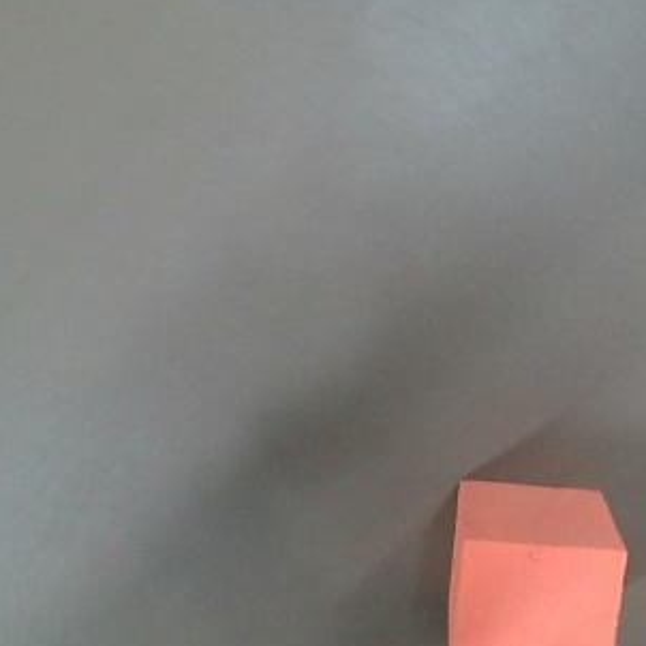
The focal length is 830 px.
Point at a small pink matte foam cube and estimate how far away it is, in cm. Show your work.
Location: (537, 567)
Edge pixels: (453, 579), (621, 591)
Apparent size = sqrt((621 - 453)^2 + (591 - 579)^2) = 168 px
Physical size ≈ 6.4 cm
Depth = focal length * physical size / apparent size = 830 * 6.4 / 168 = 31.6 cm
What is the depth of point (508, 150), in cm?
31.8
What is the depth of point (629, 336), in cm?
33.9
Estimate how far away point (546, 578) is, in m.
0.314
